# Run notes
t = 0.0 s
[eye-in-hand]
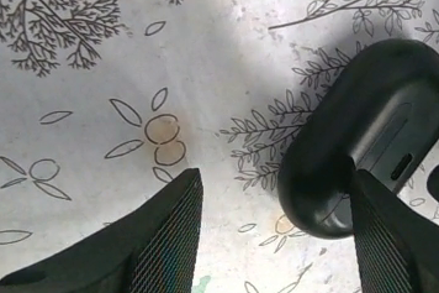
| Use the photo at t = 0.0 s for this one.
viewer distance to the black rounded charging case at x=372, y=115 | 6 inches |
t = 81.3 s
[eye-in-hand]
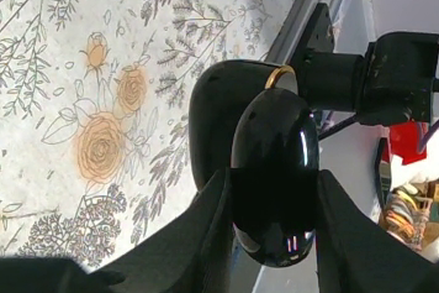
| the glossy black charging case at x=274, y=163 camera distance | 5 inches |
